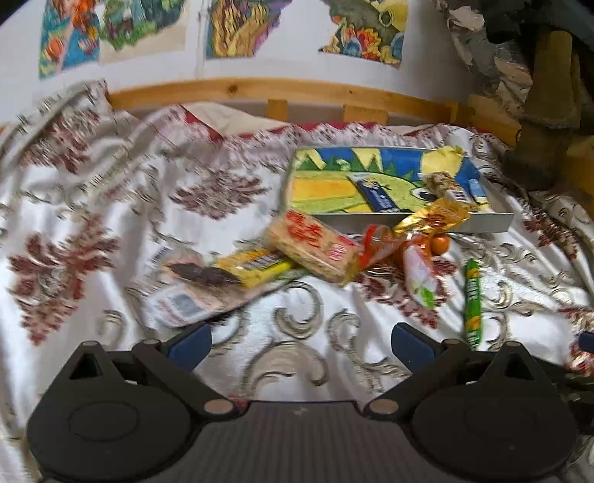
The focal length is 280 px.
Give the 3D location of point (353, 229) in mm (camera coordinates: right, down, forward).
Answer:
(73, -16, 360)

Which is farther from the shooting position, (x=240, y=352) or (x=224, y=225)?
(x=224, y=225)

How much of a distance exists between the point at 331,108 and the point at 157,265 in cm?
55.5

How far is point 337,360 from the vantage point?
0.637ft

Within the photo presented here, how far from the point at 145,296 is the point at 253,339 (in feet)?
0.39

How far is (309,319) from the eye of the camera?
224mm

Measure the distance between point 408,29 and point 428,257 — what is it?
28.49 inches

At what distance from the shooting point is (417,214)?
1.097 feet

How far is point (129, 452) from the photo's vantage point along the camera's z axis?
3.6cm

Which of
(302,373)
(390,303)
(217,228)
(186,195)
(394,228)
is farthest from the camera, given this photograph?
(186,195)

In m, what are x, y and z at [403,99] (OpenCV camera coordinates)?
(0.277, -0.377, 0.636)

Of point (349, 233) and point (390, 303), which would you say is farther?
point (349, 233)

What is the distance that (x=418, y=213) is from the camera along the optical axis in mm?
335

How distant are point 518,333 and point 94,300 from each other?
0.40 metres

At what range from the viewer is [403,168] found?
1.702ft

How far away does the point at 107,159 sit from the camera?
40.8 cm

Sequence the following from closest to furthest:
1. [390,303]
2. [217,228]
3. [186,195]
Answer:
[390,303], [217,228], [186,195]

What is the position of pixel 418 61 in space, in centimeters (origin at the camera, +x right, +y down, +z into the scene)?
(34.4, -52.3, 63.3)

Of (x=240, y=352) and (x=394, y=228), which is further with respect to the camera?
(x=394, y=228)

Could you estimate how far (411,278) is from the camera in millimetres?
245

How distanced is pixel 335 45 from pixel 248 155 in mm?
388

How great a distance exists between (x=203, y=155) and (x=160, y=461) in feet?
1.84

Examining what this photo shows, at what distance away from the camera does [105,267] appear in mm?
214
